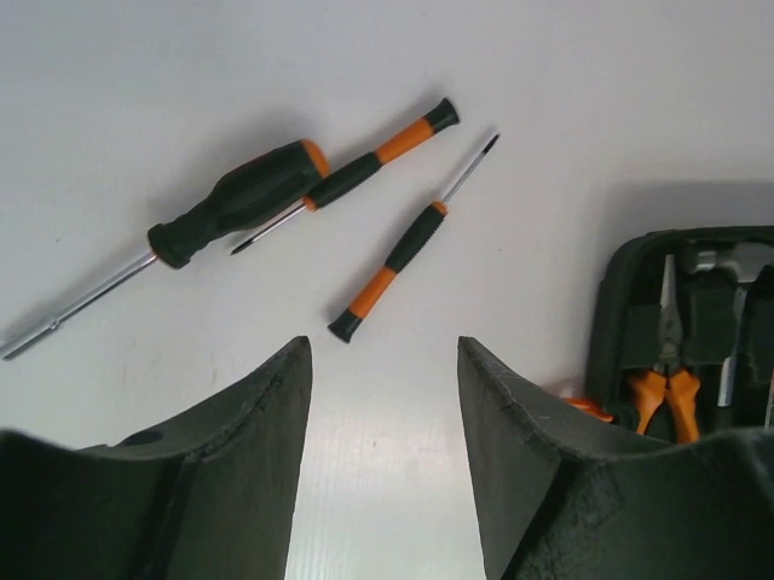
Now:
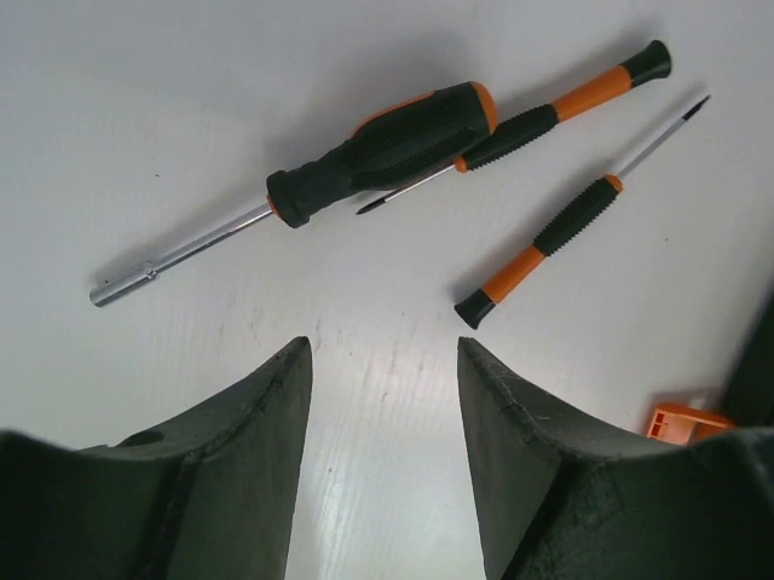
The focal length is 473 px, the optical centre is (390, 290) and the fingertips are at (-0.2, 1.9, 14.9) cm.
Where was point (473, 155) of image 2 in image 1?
[318, 196]
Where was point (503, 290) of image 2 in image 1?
[366, 307]
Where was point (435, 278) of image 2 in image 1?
[308, 304]
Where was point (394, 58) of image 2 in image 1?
[245, 130]
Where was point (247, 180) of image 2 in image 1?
[134, 236]
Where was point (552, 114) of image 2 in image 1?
[375, 159]
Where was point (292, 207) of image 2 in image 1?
[169, 250]
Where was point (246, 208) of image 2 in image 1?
[132, 259]
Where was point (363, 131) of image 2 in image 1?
[220, 184]
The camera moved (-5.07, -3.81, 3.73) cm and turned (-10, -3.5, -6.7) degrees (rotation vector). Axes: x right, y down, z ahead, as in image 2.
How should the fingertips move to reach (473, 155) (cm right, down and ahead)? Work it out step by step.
Same point in image 1: (318, 196)
Lens distortion: small
With the camera's turn undone = (318, 196) rotated by (10, 3.5, 6.7) degrees = (361, 101)
Disparity in x = 361 − 473 = -112 px
Pixels from centre = 361 − 390 = -29 px
Depth = (focal length × move right − pixels from centre × move ahead) / disparity = (473 × (-5.07) − (-29) × 3.73) / (-112) = (-2398.11 − (-108.17)) / (-112) = -2289.94 / (-112) = 20.4 cm
Right of the camera = (x − centre x) × depth / focal length = (473 − 390) × 20.4 / 473 = 3.6 cm
Down from the camera = (y − centre y) × depth / focal length = (155 − 290) × 20.4 / 473 = -5.8 cm
Offset = (right, down, depth) − fingertips = (3.6, -5.8, 20.4) − (-0.2, 1.9, 14.9) = (3.8, -7.7, 5.5) cm
Between the fingers? no
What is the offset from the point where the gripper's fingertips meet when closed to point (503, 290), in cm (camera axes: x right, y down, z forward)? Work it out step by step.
Same point in image 1: (366, 307)
Lens distortion: small
With the camera's turn undone = (366, 307) rotated by (10, 3.5, 6.7) degrees = (398, 223)
Disparity in x = 398 − 503 = -105 px
Pixels from centre = 398 − 390 = 8 px
Depth = (focal length × move right − pixels from centre × move ahead) / disparity = (473 × (-5.07) − 8 × 3.73) / (-105) = (-2398.11 − 29.84) / (-105) = -2427.95 / (-105) = 23.1 cm
Right of the camera = (x − centre x) × depth / focal length = (503 − 390) × 23.1 / 473 = 5.5 cm
Down from the camera = (y − centre y) × depth / focal length = (290 − 290) × 23.1 / 473 = 0.0 cm
Offset = (right, down, depth) − fingertips = (5.5, 0.0, 23.1) − (-0.2, 1.9, 14.9) = (5.7, -1.9, 8.2) cm
Between the fingers? no
